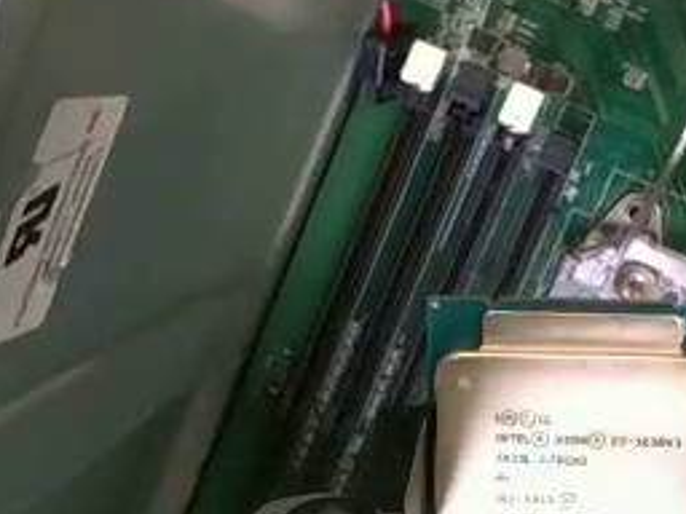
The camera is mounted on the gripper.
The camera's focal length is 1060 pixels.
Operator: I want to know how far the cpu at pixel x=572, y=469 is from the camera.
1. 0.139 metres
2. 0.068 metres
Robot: 1
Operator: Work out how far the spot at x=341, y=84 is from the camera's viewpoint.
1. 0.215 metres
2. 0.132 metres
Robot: 1
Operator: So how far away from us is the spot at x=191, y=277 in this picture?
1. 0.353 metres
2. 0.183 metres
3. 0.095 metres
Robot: 2
